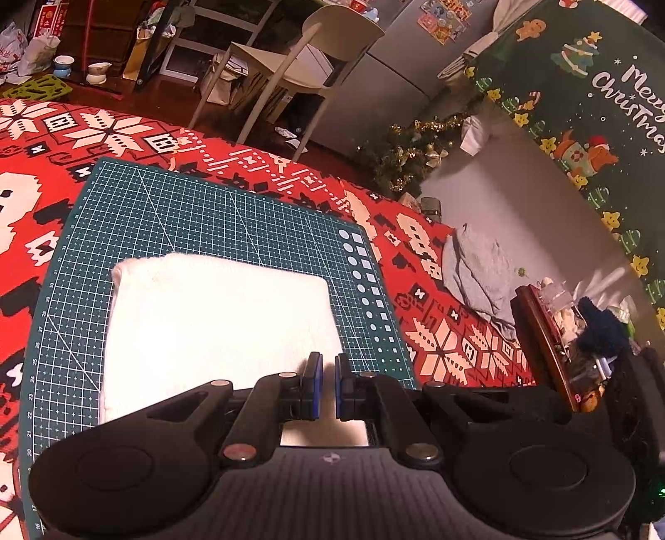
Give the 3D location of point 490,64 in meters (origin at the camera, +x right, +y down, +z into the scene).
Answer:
(0.734, -1.045, 1.004)

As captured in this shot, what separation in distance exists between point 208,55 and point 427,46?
1.212 metres

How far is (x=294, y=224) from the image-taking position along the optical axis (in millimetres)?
307

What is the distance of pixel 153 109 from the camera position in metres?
1.072

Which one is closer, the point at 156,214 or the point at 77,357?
the point at 77,357

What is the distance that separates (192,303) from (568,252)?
1.243 meters

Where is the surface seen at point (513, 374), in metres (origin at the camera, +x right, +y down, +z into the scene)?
(0.279, 0.131, 0.406)

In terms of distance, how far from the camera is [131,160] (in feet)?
0.754

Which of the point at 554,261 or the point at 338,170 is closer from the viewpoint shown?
the point at 554,261

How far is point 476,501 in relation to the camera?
0.136 feet

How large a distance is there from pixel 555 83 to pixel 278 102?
4.594 feet

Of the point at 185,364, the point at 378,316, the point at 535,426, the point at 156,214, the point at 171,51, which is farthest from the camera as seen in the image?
the point at 171,51

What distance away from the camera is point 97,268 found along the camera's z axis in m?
0.163

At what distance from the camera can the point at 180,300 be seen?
14.0cm

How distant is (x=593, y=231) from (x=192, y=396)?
1.263 m

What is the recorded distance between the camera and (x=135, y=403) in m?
0.105

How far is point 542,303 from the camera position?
2.409 ft

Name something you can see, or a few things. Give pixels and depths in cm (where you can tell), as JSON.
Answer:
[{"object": "crumpled grey garment", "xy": [478, 274], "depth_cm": 44.3}, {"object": "dark green gridded cutting mat", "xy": [200, 216], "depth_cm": 24.1}, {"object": "green banner", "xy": [582, 104]}, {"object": "folded white garment", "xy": [216, 324], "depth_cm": 14.6}]
